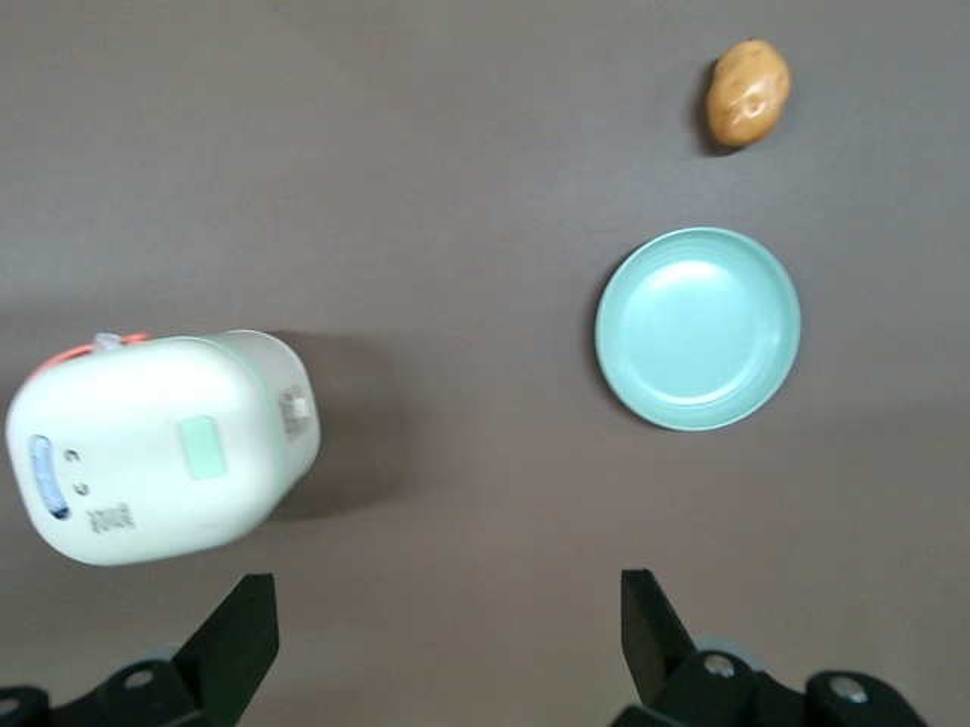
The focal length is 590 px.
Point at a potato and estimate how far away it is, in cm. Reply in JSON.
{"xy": [752, 79], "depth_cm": 51.0}
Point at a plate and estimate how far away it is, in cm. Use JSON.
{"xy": [699, 318], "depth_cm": 58.3}
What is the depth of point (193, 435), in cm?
41.6
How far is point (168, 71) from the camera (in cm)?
55.7
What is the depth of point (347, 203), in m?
0.57
